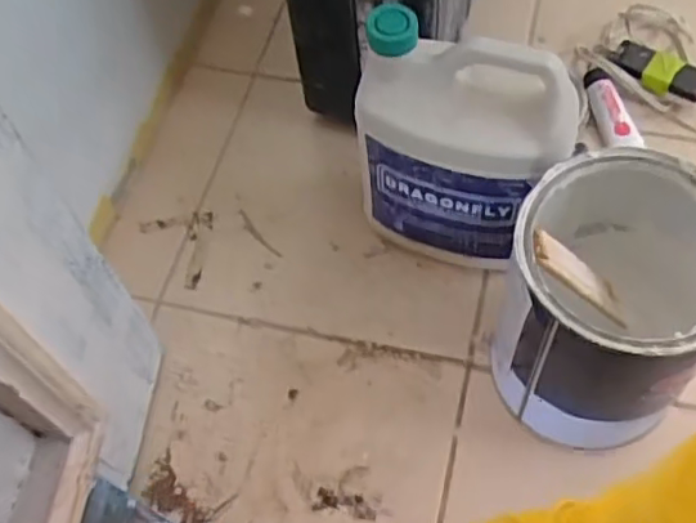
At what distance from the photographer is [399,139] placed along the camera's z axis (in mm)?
628

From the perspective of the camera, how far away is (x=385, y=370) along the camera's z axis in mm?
709

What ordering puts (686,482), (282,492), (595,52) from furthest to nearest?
(595,52) → (282,492) → (686,482)

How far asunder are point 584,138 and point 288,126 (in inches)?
13.04

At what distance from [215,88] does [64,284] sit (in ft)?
1.466

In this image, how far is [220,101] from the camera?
0.915 meters

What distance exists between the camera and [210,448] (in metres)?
0.696

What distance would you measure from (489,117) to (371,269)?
225 mm

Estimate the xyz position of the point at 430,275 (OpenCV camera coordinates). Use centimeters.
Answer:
(8.2, 1.3, 76.6)

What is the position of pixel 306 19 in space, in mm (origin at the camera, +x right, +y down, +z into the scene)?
(-38, -225, 728)

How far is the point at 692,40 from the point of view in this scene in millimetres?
873

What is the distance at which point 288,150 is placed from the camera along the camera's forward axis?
86.8cm

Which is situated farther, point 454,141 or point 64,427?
point 454,141

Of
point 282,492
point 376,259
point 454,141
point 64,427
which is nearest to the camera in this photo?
point 64,427

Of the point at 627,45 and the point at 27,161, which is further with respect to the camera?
the point at 627,45

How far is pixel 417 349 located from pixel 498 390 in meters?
0.083

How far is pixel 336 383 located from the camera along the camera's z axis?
0.714m

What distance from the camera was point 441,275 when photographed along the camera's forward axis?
2.506 ft

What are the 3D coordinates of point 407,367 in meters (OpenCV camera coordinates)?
(0.054, 0.097, 0.704)

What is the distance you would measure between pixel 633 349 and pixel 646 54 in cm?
51.5

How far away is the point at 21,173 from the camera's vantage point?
19.08 inches

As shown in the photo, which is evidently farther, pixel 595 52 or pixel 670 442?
pixel 595 52
